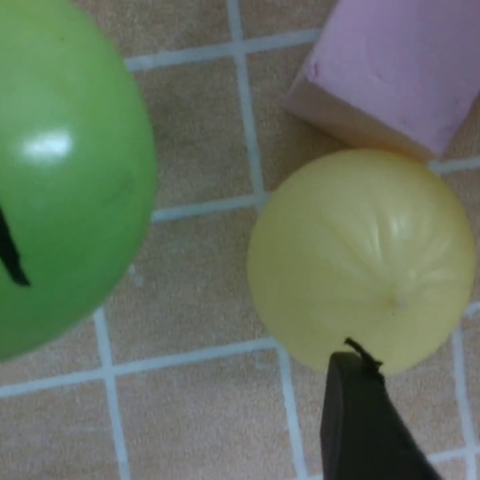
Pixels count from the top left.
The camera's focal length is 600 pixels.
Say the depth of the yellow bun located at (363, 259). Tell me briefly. From the lens, the yellow bun located at (363, 259) is about 12.8 cm away.
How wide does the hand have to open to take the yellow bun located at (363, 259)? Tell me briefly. For the yellow bun located at (363, 259), the width is 5.2 cm.
